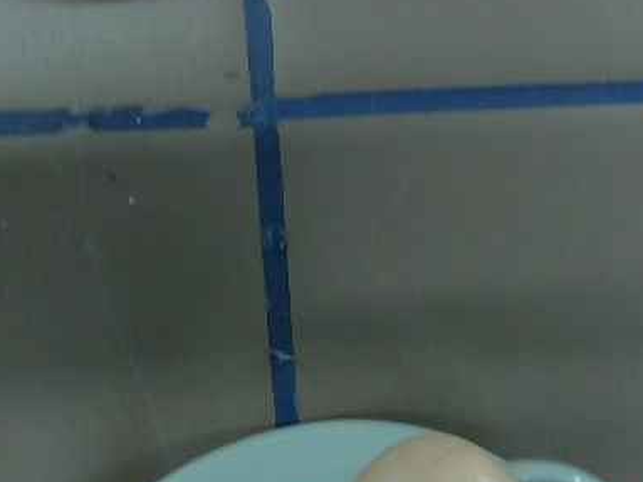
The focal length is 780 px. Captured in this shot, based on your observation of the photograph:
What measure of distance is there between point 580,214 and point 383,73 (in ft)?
0.349

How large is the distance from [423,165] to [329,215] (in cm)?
4.5

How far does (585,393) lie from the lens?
0.351 meters

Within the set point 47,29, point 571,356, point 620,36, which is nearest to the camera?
point 47,29

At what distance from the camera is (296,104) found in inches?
12.36

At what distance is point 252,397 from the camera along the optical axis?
335 millimetres

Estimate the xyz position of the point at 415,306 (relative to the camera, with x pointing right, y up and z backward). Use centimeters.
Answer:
(4.1, -2.8, -33.5)

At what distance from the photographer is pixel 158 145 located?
312mm

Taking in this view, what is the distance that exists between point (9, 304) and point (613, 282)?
25.7 centimetres

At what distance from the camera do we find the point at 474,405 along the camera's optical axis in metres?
0.347

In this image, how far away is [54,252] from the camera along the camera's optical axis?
31.6 cm

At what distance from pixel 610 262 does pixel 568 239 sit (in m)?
0.023

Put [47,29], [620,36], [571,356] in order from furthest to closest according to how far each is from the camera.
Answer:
[571,356], [620,36], [47,29]

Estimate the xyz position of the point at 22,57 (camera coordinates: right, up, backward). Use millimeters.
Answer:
(-112, 69, -302)

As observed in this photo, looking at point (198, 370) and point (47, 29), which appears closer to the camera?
point (47, 29)

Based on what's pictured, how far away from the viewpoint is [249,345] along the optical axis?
0.331 meters

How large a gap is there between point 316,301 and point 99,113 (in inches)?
4.49

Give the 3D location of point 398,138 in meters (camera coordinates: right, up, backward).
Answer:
(0.032, 0.042, -0.321)

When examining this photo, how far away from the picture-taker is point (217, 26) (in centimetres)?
30.6

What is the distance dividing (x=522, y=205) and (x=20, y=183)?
0.204m

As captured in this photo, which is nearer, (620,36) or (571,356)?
(620,36)

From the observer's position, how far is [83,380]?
1.073 ft

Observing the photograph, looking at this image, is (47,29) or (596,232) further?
(596,232)
